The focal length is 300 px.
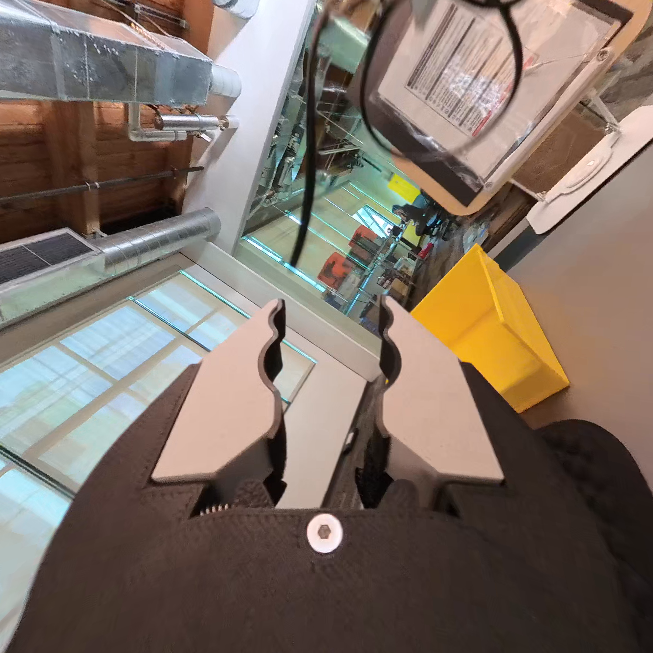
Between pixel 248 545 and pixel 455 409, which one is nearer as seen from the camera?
pixel 248 545

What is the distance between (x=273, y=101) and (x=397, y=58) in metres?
2.663

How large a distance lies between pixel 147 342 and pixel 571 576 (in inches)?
137.09

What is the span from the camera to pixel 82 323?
279.2 centimetres

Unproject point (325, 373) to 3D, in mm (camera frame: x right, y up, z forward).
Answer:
(-6, -577, 3700)

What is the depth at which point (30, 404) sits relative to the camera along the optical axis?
229.9 cm

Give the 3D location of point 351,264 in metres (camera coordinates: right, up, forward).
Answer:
(0.386, 0.960, 4.587)

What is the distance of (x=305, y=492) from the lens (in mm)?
2672

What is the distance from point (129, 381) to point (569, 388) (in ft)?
10.391

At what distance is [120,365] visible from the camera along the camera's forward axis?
2757 millimetres

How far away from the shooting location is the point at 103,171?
2.827 metres

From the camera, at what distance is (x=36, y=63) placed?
1412 millimetres

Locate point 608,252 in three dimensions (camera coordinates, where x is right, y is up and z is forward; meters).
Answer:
(0.351, 0.092, 0.360)

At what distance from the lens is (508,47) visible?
1.483 ft

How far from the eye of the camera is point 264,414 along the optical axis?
7.6 centimetres

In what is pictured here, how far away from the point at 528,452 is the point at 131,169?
3.991 metres

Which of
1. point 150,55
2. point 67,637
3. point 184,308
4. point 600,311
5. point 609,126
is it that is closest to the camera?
point 67,637

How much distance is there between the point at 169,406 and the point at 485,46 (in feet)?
2.225

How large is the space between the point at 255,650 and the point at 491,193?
0.635m

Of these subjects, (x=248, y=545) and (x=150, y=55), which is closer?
(x=248, y=545)

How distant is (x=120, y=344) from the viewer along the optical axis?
288.2 cm

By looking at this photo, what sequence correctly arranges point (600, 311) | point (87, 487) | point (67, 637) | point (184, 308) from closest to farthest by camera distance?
point (67, 637) → point (87, 487) → point (600, 311) → point (184, 308)

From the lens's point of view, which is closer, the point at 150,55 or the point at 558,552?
the point at 558,552
